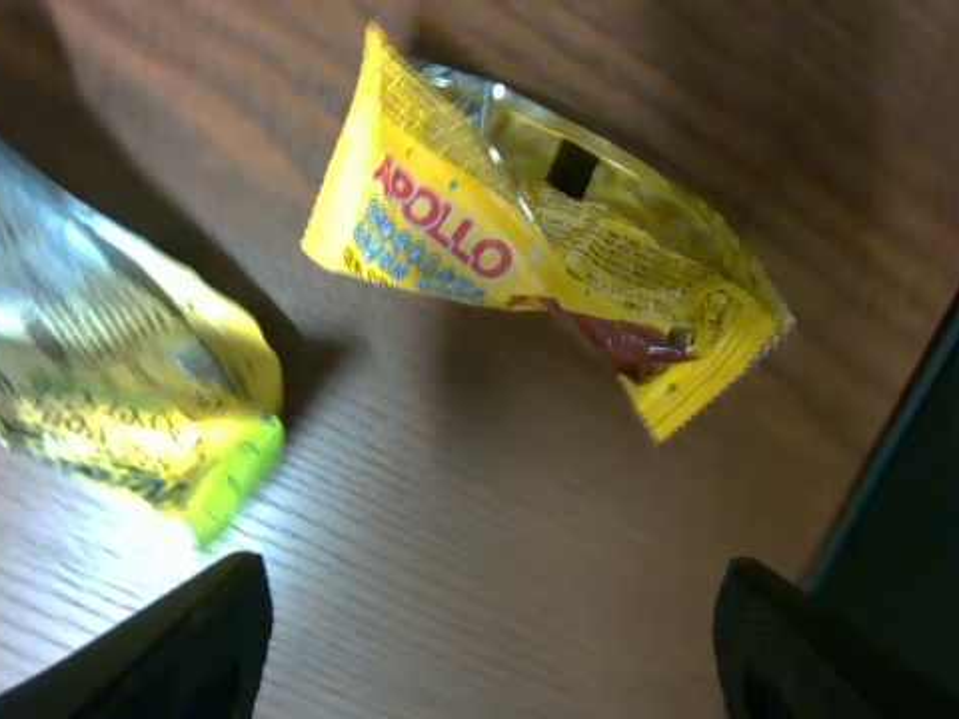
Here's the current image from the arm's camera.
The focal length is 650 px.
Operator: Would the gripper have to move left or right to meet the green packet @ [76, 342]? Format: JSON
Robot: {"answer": "left"}
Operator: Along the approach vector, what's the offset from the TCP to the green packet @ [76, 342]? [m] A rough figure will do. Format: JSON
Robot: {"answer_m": 0.05}
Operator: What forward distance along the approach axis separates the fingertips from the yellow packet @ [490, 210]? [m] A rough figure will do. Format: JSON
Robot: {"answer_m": 0.06}
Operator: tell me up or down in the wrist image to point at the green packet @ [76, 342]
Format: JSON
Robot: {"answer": "up"}
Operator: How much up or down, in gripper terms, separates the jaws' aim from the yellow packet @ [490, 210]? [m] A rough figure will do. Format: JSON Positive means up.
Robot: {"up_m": 0.04}
